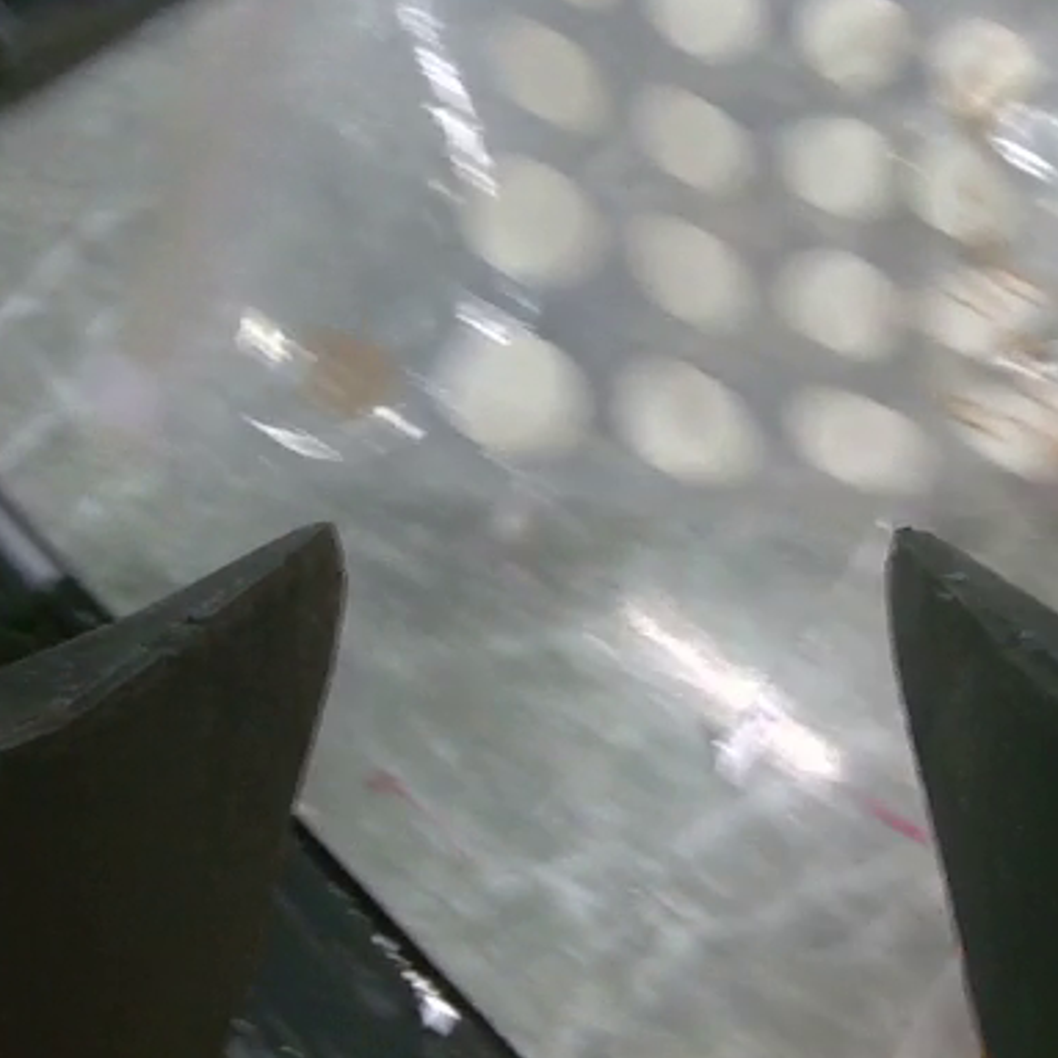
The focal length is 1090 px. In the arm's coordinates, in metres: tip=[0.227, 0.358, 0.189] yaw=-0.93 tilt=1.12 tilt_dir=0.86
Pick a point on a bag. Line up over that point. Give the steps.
Bag: pixel (766, 128)
Spot straight below the gripper: (893, 602)
Offset right in the picture ≈ -0.031 m
Offset up in the picture ≈ 0.148 m
Picture right, in the arm's axes = (cos(yaw), sin(yaw)) = (cos(-0.93), sin(-0.93)) = (0.598, -0.802)
Picture up, in the arm's axes = (-sin(yaw), cos(yaw)) = (0.802, 0.598)
Move = offset right × picture right + offset up × picture up = -0.031 × (0.598, -0.802) + 0.148 × (0.802, 0.598) = (0.100, 0.113) m
Target = tip + move = (0.227, 0.358) + (0.100, 0.113) = (0.327, 0.471) m
Length of the move = √(0.100² + 0.113²) = 0.151 m
Lined up before the move (within 0.02 m)? 0.151 ≥ 0.02, so no
